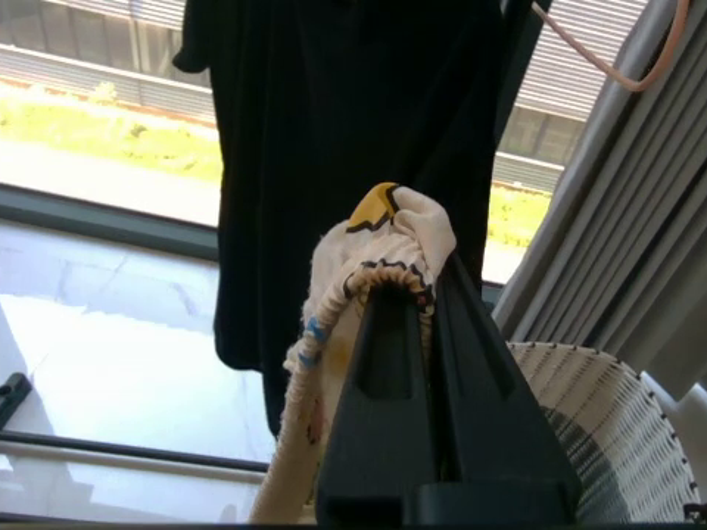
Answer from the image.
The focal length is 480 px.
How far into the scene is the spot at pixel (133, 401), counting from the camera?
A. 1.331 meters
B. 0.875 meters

A

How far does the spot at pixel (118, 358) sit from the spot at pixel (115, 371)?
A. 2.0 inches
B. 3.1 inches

A

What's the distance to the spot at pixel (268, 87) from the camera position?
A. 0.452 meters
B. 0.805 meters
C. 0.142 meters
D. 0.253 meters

B

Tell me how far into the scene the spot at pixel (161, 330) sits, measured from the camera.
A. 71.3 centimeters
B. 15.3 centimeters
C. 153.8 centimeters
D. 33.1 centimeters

C

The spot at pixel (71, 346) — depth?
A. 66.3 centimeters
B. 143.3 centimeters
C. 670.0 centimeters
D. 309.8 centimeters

B

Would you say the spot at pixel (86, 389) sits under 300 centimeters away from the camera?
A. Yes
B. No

A

